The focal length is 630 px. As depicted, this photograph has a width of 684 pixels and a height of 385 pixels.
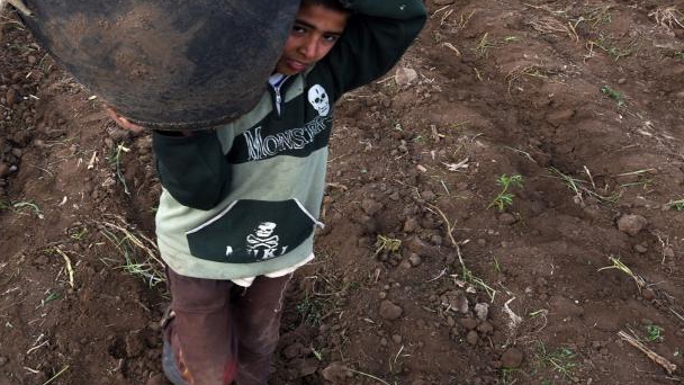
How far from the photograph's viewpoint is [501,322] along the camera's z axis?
2.96 meters

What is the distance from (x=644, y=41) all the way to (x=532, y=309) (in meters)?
2.96

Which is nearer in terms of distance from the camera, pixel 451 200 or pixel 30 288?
pixel 30 288

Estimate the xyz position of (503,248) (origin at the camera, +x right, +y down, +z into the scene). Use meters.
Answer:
(0.76, 0.27, 3.28)

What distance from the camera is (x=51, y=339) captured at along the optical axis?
2525 mm

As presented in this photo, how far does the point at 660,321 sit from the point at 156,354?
2191mm

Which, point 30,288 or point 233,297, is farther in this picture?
point 30,288

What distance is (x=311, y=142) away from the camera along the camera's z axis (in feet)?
5.87

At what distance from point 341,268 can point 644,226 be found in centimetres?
160

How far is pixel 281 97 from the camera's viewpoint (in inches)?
67.4

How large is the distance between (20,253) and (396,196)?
77.3 inches

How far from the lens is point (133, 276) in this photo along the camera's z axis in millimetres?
2825

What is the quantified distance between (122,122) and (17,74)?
3293mm

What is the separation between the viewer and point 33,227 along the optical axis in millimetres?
3021

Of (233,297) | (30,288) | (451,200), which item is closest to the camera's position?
(233,297)

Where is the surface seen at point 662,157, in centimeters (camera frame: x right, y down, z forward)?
(176, -21, 395)

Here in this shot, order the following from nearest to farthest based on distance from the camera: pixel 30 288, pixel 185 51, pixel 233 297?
pixel 185 51, pixel 233 297, pixel 30 288

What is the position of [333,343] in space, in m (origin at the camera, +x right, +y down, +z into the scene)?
(-0.05, 0.66, 2.79)

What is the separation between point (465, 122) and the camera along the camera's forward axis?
13.1 ft

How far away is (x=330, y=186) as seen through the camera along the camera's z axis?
137 inches

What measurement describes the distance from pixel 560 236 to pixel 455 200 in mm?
524

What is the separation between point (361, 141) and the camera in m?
3.82

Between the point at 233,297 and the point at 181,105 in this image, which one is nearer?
the point at 181,105
